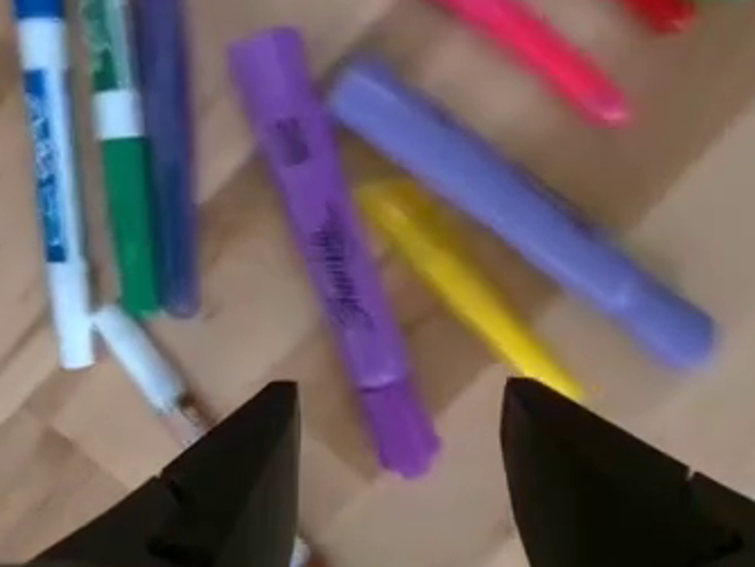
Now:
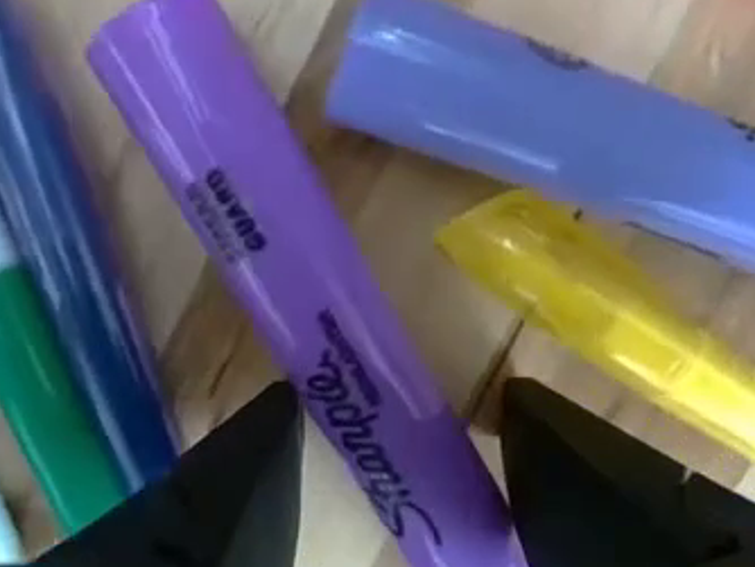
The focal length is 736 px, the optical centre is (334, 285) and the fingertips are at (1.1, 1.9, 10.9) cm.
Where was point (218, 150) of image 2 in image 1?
[285, 110]
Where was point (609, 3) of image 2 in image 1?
[487, 91]
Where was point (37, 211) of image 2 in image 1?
[164, 112]
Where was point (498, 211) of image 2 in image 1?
[390, 189]
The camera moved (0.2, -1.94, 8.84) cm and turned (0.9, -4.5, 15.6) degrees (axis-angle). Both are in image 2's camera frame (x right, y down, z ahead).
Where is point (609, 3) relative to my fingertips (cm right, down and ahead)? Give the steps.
In image 1: (487, 91)
Lens distortion: small
Without the rotation = (487, 91) rotated by (-0.9, 4.5, -15.6) degrees = (489, 58)
Parallax in x = 489 - 609 = -120 px
Pixels from centre = 489 - 334 = 155 px
Depth = (focal length · move right - pixels from centre · move ahead) / parallax = (736 · 0.2 - 155 · 8.84) / (-120) = (147.2 - 1370.2) / (-120) = -1223 / (-120) = 10.2 cm
Right of the camera = (x - centre x) · depth / focal length = (609 - 334) · 10.2 / 736 = 3.8 cm
Down from the camera = (y - centre y) · depth / focal length = (3 - 285) · 10.2 / 736 = -3.9 cm
From the fingertips = (right, down, depth) - fingertips = (3.8, -3.9, 10.2) - (1.1, 1.9, 10.9) = (2.7, -5.8, -0.7) cm
Is that point where the fingertips would close? no
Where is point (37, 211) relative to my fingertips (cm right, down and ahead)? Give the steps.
In image 1: (164, 112)
Lens distortion: small
Without the rotation = (164, 112) rotated by (-0.9, 4.5, -15.6) degrees = (186, 170)
Parallax in x = 186 - 37 = 149 px
Pixels from centre = 186 - 334 = -148 px
Depth = (focal length · move right - pixels from centre · move ahead) / parallax = (736 · 0.2 - (-148) · 8.84) / 149 = (147.2 - (-1308.32)) / 149 = 1455.52 / 149 = 9.8 cm
Right of the camera = (x - centre x) · depth / focal length = (37 - 334) · 9.8 / 736 = -4.0 cm
Down from the camera = (y - centre y) · depth / focal length = (211 - 285) · 9.8 / 736 = -1.0 cm
From the fingertips = (right, down, depth) - fingertips = (-4.0, -1.0, 9.8) - (1.1, 1.9, 10.9) = (-5.1, -2.9, -1.1) cm
Is that point where the fingertips would close? no
